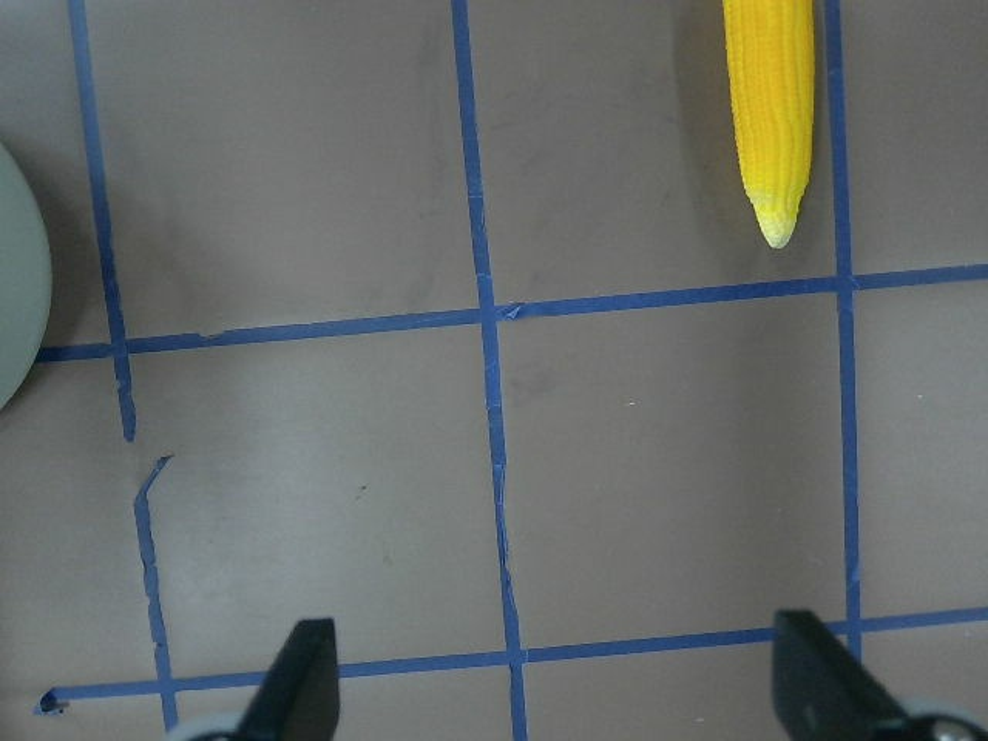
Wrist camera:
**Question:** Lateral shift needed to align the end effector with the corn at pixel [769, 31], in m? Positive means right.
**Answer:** 0.142

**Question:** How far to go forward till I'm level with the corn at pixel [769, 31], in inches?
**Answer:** 10.9

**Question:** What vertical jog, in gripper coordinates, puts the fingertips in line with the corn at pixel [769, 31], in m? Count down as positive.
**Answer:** -0.227

